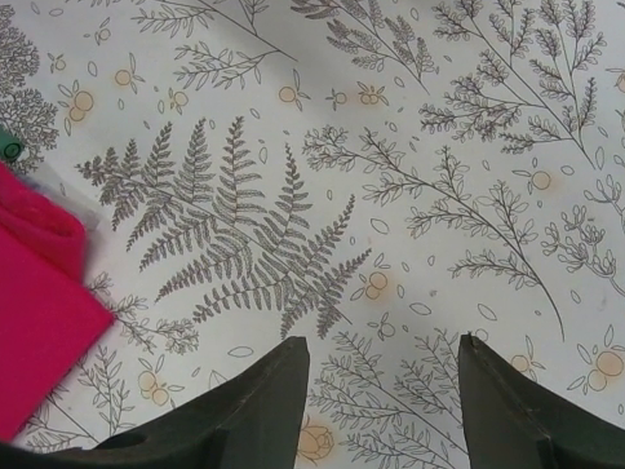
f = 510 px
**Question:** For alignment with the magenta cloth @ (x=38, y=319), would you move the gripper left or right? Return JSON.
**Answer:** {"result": "left"}

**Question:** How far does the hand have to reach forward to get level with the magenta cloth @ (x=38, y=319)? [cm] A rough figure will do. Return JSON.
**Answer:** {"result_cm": 6}

